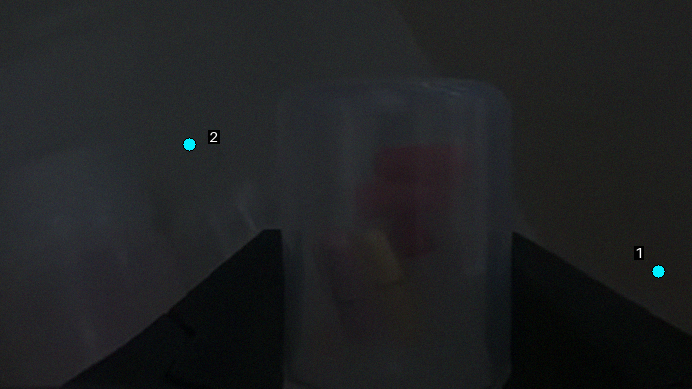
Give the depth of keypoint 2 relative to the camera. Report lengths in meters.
Maybe 0.155m.
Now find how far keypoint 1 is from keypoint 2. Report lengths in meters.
Straight line: 0.105m.
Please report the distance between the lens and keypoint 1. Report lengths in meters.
Roughly 0.134m from the viewpoint.
